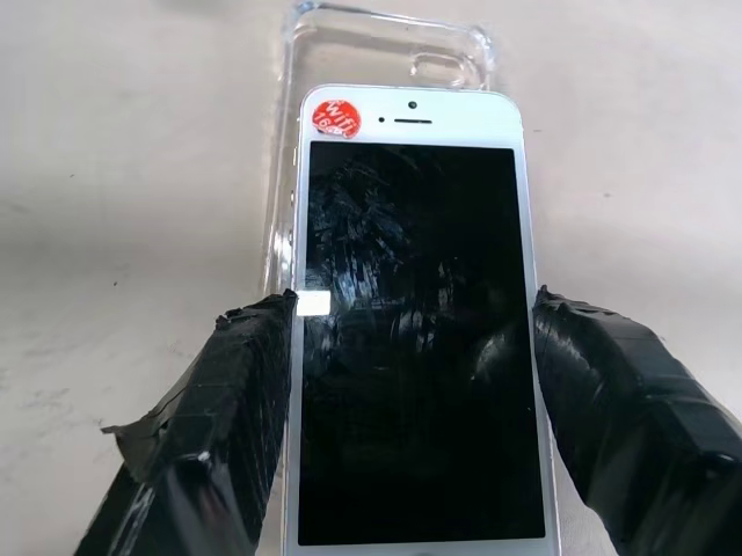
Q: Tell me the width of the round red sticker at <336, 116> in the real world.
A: 1.2 centimetres.
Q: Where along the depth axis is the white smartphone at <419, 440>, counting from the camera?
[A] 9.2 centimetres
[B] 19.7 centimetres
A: A
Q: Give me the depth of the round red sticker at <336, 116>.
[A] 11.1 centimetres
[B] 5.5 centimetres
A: A
